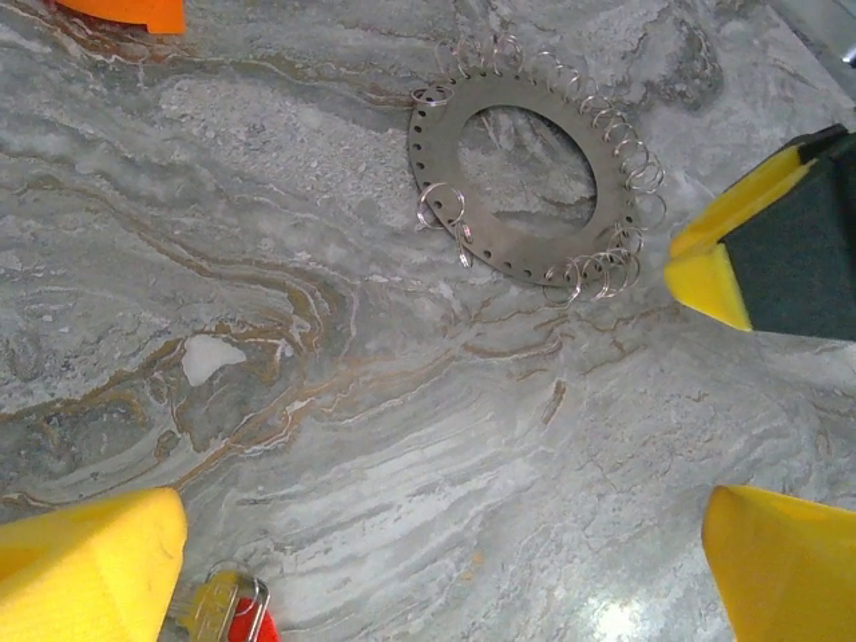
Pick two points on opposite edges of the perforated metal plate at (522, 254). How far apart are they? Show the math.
Actual size: about 12.2 cm
Edges: (447, 81), (581, 254)
Apparent size = sqrt((581 - 447)^2 + (254 - 81)^2) = 219 px
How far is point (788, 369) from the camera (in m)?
0.31
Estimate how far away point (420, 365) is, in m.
0.22
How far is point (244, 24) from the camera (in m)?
0.26
